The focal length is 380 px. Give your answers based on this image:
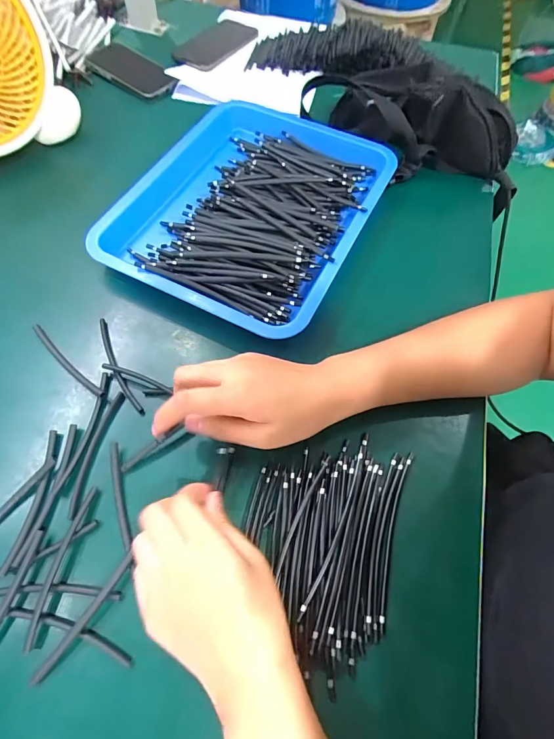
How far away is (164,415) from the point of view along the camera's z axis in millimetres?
282

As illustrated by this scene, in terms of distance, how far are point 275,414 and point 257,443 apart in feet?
0.096

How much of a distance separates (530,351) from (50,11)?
84.5cm

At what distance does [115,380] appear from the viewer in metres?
0.377

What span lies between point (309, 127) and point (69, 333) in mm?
405

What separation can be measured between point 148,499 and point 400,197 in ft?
1.635

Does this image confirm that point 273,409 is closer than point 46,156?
Yes

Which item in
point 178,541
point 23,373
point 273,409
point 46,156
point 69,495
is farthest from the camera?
point 46,156

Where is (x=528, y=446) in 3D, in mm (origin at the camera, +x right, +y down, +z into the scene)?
(291, 89, 444)

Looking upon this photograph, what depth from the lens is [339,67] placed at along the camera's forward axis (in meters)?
0.608

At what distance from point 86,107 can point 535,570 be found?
29.70 inches

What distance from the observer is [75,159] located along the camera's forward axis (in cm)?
56.5

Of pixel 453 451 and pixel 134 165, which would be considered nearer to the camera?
pixel 453 451

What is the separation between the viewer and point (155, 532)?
10.31 inches

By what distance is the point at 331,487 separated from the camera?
12.80 inches

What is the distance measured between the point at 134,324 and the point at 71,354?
67mm

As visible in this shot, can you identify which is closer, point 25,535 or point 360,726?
point 360,726

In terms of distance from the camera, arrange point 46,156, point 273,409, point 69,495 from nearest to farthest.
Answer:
point 273,409 < point 69,495 < point 46,156

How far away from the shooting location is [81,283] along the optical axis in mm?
450

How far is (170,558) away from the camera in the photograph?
25.1 cm

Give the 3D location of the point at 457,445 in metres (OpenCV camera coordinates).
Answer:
(0.164, 0.069, 0.350)

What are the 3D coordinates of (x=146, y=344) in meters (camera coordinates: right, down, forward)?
(-0.135, -0.026, 0.397)

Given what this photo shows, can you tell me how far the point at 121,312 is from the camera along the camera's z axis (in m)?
0.409
